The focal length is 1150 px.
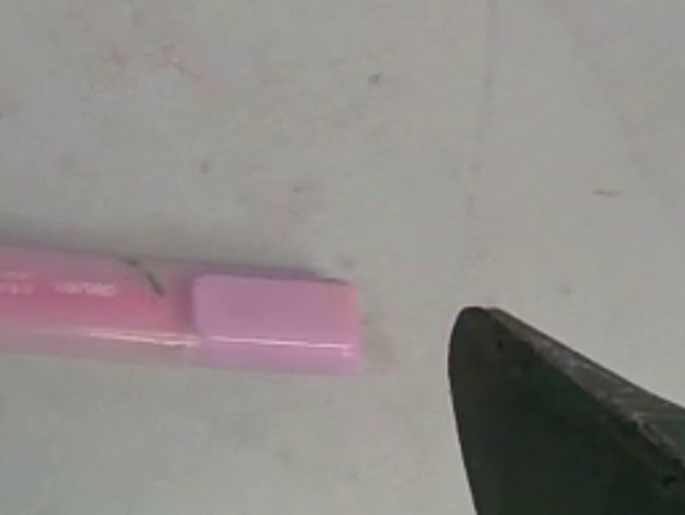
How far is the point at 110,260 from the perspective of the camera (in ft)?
0.83

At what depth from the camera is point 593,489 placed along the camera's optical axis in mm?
112

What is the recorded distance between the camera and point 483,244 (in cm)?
32.0

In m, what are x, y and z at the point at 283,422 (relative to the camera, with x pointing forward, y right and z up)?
(0.276, -0.015, -0.039)

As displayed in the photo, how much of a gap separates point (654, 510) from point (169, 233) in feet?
0.63

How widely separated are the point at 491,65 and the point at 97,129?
0.12 meters

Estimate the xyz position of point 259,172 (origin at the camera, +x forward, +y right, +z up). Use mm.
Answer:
(295, -22, 22)

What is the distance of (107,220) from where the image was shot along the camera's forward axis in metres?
0.27

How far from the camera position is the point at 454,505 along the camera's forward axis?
0.29 metres

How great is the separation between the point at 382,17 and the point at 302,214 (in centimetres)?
6.9

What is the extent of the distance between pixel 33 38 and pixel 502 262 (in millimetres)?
138

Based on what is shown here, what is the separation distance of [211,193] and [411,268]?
5.7 centimetres

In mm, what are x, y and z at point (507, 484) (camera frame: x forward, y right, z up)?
(135, 17, -25)

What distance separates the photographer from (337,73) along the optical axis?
0.32 metres

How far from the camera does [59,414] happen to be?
0.25 m

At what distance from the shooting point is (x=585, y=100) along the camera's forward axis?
354 millimetres

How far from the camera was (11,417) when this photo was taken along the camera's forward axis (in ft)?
0.80
